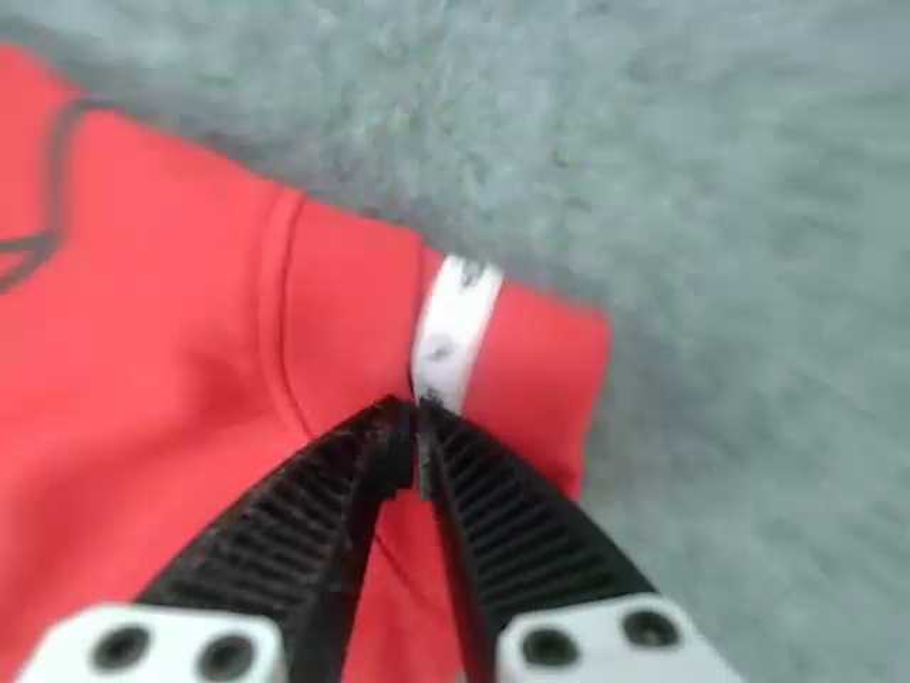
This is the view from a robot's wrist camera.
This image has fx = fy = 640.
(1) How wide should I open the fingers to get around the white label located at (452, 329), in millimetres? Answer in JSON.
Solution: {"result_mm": 12}
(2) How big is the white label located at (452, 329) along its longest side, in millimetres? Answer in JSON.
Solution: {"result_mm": 27}
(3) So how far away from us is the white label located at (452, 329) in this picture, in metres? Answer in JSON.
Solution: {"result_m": 0.119}
